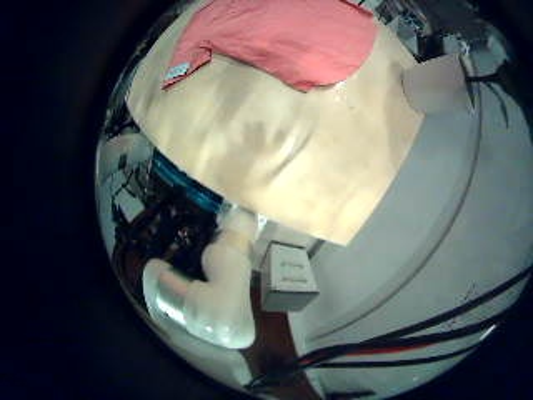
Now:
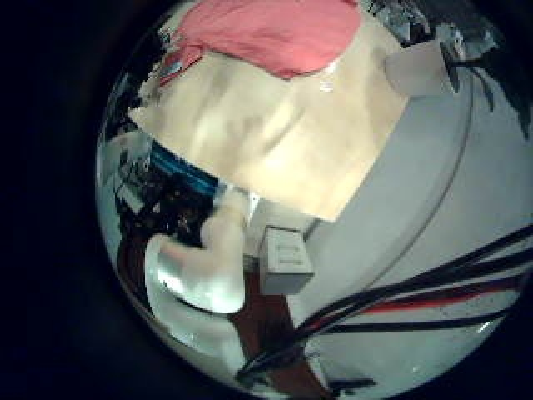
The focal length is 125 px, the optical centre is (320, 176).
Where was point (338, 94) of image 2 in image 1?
[357, 109]
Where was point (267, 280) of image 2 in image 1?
[268, 297]
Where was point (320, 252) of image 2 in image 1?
[326, 270]
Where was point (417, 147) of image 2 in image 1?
[428, 163]
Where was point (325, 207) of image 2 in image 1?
[337, 231]
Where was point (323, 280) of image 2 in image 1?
[328, 298]
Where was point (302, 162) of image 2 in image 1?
[316, 182]
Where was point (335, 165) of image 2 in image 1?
[351, 186]
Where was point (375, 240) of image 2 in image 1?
[385, 260]
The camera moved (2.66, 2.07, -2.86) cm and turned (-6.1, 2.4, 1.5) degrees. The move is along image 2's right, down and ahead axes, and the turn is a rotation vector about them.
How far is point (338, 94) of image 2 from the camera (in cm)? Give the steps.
In image 1: (357, 109)
Lens distortion: too large to triangulate
Depth by eye ≈ 30.3 cm
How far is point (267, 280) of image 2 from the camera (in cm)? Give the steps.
In image 1: (268, 297)
Lens distortion: too large to triangulate
Depth by eye ≈ 75.3 cm
